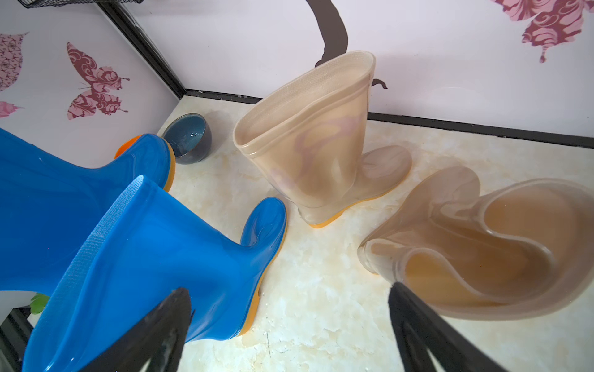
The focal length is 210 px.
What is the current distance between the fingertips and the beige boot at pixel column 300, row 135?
about 16 centimetres
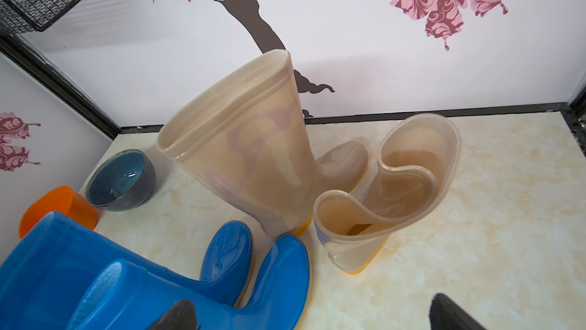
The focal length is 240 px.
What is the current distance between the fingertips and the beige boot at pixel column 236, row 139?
about 21 centimetres
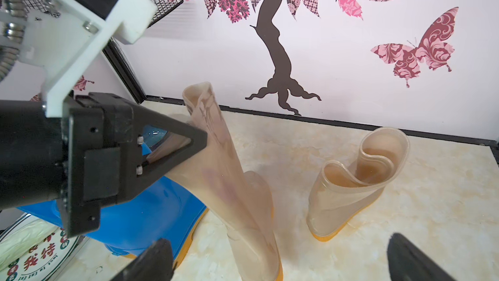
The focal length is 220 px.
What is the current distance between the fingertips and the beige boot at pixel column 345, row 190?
about 17 centimetres
